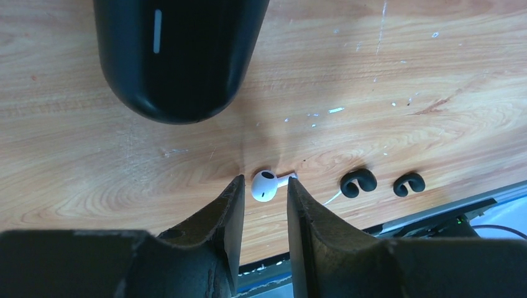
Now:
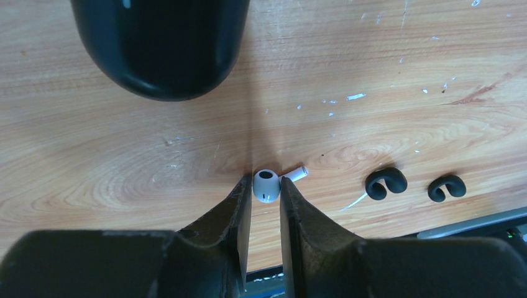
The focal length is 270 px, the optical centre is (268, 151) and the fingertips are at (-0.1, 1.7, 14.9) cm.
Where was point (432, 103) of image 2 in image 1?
[398, 114]
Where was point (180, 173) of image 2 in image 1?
[173, 181]
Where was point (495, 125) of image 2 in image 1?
[449, 130]
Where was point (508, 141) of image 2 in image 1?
[458, 143]
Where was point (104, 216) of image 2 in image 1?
[94, 224]
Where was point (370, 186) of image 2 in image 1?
[344, 186]
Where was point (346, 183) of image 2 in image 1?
[323, 183]
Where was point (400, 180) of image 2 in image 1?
[371, 180]
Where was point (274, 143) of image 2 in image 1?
[263, 151]
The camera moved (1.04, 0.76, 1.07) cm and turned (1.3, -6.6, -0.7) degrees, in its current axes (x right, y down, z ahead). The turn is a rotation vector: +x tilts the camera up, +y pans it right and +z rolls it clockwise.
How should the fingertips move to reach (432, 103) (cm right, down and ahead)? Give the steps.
Same point in image 1: (398, 114)
Lens distortion: small
Without the rotation = (398, 114) rotated by (-1.3, 6.6, 0.7) degrees = (439, 120)
Shift in y = 120 - 103 = 17 px
Pixels from centre = 120 - 151 = -31 px
Depth = (focal length · move down - pixels from centre · move ahead) / shift = (270 · 0.76 - (-31) · 1.07) / 17 = (205.2 - (-33.17)) / 17 = 238.37 / 17 = 14.0 cm
Right of the camera = (x - centre x) · depth / focal length = (432 - 268) · 14.0 / 270 = 8.5 cm
Down from the camera = (y - centre y) · depth / focal length = (103 - 151) · 14.0 / 270 = -2.5 cm
Offset = (right, down, depth) - fingertips = (8.5, -2.5, 14.0) - (-0.1, 1.7, 14.9) = (8.6, -4.2, -0.9) cm
Between the fingers? no
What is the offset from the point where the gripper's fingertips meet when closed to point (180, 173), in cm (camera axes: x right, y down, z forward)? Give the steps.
Same point in image 1: (173, 181)
Lens distortion: small
Without the rotation = (173, 181) rotated by (-1.3, 6.6, 0.7) degrees = (206, 185)
Shift in x = 206 - 180 = 26 px
Pixels from centre = 206 - 268 = -62 px
Depth = (focal length · move right - pixels from centre · move ahead) / shift = (270 · 1.04 - (-62) · 1.07) / 26 = (280.8 - (-66.34)) / 26 = 347.14 / 26 = 13.4 cm
Right of the camera = (x - centre x) · depth / focal length = (180 - 268) · 13.4 / 270 = -4.4 cm
Down from the camera = (y - centre y) · depth / focal length = (173 - 151) · 13.4 / 270 = 1.1 cm
Offset = (right, down, depth) - fingertips = (-4.4, 1.1, 13.4) - (-0.1, 1.7, 14.9) = (-4.3, -0.6, -1.5) cm
Between the fingers? maybe
